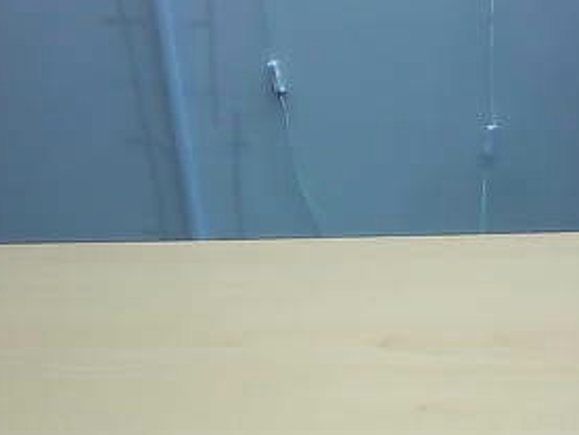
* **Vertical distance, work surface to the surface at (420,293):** 0 centimetres
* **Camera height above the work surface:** 25 centimetres
